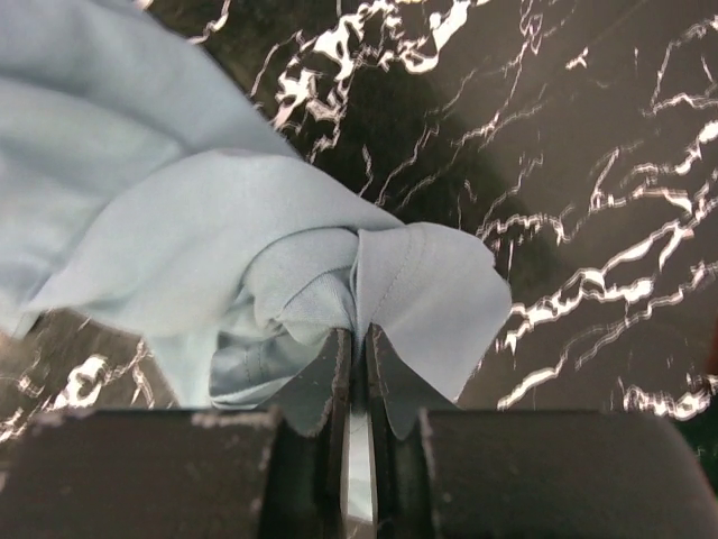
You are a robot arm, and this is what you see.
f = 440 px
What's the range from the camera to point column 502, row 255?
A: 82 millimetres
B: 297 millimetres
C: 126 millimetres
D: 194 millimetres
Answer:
B
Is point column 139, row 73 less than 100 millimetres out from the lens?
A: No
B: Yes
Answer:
A
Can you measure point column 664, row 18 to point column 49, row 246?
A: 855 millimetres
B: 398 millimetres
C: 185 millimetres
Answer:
B
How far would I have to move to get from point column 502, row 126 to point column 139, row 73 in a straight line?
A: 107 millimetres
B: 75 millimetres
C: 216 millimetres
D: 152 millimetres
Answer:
C
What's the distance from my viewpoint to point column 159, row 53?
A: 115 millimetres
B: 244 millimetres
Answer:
B
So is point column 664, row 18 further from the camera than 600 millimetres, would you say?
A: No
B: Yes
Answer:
A
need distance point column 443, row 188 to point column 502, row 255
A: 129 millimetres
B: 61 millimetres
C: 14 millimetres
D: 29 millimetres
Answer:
B
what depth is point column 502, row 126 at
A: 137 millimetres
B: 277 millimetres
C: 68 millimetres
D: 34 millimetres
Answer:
B
